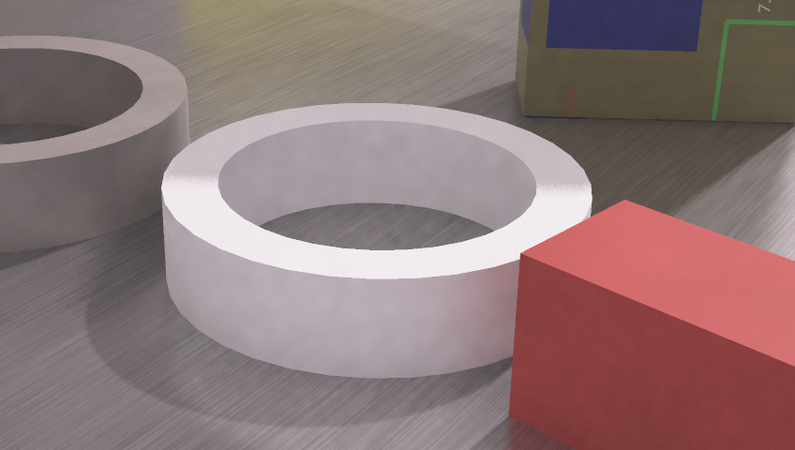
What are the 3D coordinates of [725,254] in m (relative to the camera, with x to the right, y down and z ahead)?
(0.064, 0.006, 0.266)

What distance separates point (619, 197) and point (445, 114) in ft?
0.180

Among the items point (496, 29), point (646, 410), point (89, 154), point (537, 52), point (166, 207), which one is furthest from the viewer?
point (496, 29)

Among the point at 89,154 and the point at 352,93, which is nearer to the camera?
the point at 89,154

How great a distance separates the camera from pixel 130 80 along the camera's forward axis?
39.4 cm

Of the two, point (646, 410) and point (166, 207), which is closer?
point (646, 410)

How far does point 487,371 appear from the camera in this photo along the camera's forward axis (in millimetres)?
295

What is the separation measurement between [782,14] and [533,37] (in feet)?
0.248

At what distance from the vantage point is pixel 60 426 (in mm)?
273

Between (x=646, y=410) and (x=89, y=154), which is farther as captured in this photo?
(x=89, y=154)

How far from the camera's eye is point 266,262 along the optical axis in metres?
0.287

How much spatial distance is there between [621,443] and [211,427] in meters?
0.081

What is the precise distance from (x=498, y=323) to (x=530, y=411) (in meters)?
0.026

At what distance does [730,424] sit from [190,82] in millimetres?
260

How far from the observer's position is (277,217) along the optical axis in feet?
1.187

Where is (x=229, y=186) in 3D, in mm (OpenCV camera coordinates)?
(-42, -10, 338)

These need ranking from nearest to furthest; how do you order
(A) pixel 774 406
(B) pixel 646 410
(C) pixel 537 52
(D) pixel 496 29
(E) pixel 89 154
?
(A) pixel 774 406 → (B) pixel 646 410 → (E) pixel 89 154 → (C) pixel 537 52 → (D) pixel 496 29

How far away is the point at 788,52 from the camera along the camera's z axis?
0.422 meters

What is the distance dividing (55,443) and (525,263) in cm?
9.8

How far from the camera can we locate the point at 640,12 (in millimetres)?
417

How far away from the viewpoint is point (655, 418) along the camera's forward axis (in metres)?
0.253

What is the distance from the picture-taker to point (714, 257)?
0.868 ft

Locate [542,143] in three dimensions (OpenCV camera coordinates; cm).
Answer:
(3.7, -2.1, 35.0)
